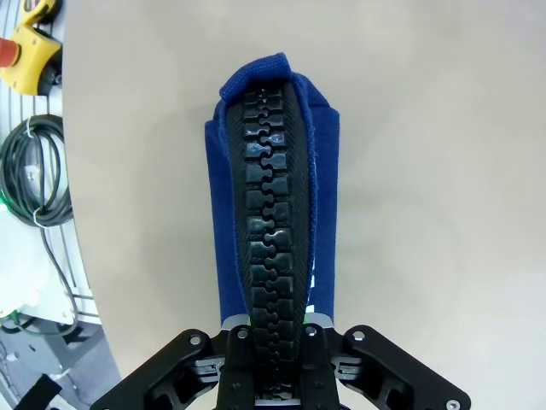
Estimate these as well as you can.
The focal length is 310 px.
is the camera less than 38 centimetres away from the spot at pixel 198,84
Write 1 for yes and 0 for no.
1

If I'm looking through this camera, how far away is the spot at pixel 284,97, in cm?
About 9.8 centimetres.

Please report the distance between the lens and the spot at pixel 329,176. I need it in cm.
Estimated at 15.0 centimetres.

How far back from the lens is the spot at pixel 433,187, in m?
Close to 0.181 metres.

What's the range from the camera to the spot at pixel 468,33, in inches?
Maybe 6.0 inches.

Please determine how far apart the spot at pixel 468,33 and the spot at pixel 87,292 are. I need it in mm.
Roughly 510 millimetres in a straight line.

